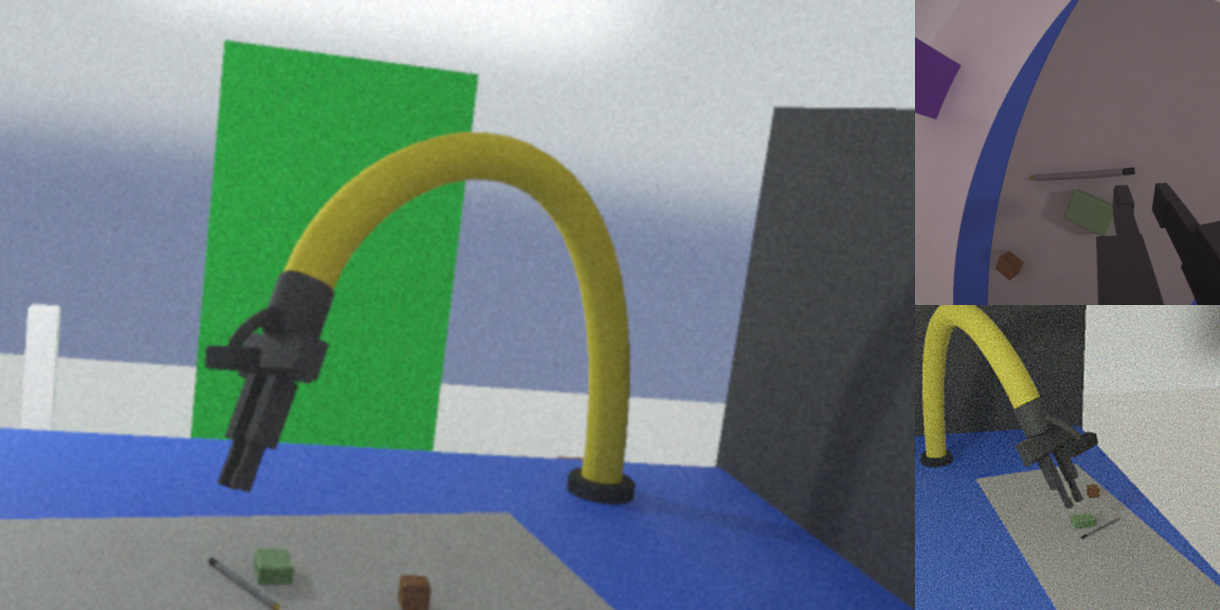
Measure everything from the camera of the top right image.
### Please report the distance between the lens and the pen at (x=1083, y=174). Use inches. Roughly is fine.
8 in

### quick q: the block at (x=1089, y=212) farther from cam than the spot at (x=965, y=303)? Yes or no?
no

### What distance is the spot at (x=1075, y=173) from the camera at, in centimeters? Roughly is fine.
20 cm

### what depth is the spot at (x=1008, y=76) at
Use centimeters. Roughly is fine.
145 cm

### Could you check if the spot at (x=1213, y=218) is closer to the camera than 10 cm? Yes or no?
no

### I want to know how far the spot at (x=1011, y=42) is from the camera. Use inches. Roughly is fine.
60 in

